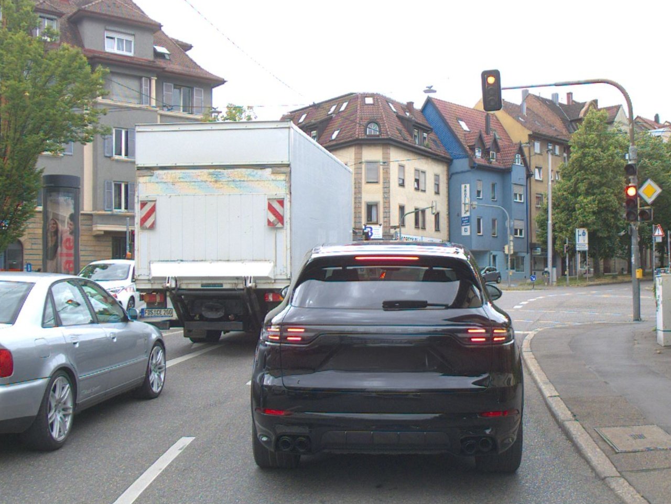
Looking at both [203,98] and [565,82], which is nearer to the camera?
[565,82]

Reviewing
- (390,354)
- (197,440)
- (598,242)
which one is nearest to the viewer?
(390,354)

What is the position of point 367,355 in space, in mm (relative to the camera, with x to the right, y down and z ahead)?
(212, 651, 5595)

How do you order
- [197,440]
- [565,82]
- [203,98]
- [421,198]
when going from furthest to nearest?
1. [421,198]
2. [203,98]
3. [565,82]
4. [197,440]

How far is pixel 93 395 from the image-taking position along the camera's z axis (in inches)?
301

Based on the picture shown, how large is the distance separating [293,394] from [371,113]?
2647 inches

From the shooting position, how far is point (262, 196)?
43.4 ft

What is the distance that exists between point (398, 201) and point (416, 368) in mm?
65323

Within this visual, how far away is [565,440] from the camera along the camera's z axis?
7.22m

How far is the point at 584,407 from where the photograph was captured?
8.24 meters

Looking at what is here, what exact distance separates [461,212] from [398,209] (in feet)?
32.5

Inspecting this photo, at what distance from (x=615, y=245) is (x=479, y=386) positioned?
63693 mm

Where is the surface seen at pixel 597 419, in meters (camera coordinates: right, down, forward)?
(2.40, 1.46, 7.65)

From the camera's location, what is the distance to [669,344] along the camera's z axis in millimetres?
12685

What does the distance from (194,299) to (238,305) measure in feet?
2.33

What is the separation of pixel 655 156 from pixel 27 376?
227 feet

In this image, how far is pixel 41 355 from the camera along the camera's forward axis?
21.8 feet

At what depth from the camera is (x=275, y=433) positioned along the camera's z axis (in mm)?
5675

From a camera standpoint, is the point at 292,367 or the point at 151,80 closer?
the point at 292,367

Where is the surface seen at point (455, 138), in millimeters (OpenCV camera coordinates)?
(11234, -10099, 78624)

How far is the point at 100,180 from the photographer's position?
53.3m

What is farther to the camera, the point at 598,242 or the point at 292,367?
the point at 598,242

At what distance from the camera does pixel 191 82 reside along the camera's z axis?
58155 millimetres
